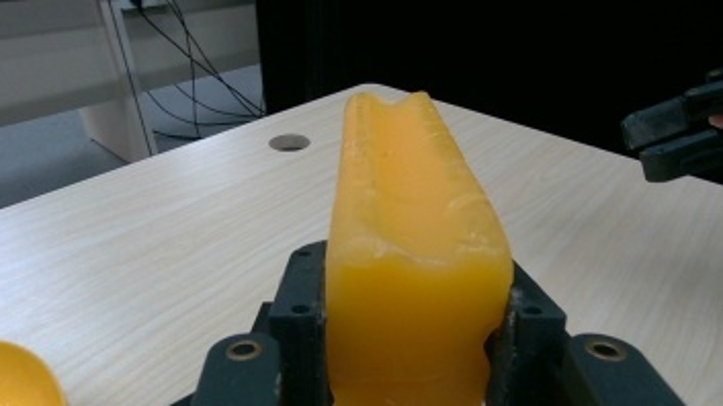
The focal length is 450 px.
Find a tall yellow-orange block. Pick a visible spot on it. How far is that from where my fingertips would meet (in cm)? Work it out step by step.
Where the fingertips would meet: at (398, 275), depth ≈ 11.4 cm
Tall yellow-orange block: at (418, 267), depth ≈ 7.0 cm
Ahead = object depth - fingertip depth = 7.0 - 11.4 = -4.4 cm
Right of the fingertips ≈ 0.0 cm
Down from the fingertips ≈ -0.4 cm
Total distance = sqrt(ahead^2 + right^2 + down^2) = sqrt((-4.4)^2 + 0.0^2 + (-0.4)^2) = 4.4 cm
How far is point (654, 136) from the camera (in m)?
0.311
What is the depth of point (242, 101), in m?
1.763
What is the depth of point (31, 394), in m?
0.222
